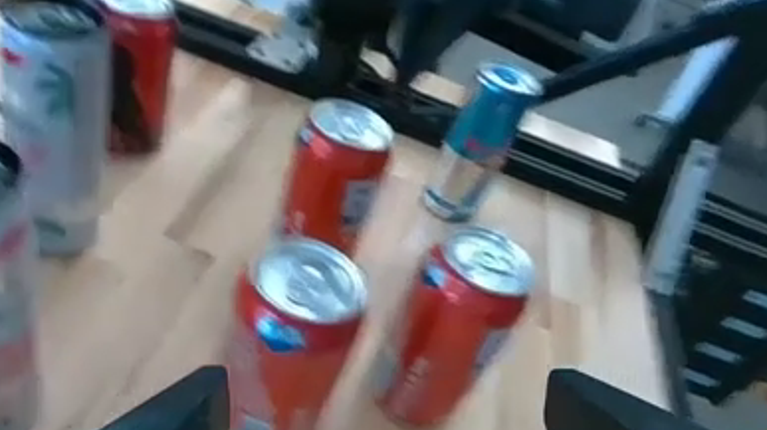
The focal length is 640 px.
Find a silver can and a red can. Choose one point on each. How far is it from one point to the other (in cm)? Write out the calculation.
Silver can: pixel (54, 38), depth ≈ 33.0 cm
Red can: pixel (472, 286), depth ≈ 33.6 cm
Difference across the image ≈ 25.2 cm
Depth difference = 33.6 - 33.0 = 0.6 cm
Straight-line distance = √(difference across the image² + depth difference²) = √(25.2² + 0.6²) = 25.2 cm
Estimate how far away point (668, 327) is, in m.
0.57
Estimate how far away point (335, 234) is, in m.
0.44
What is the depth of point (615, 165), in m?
0.76
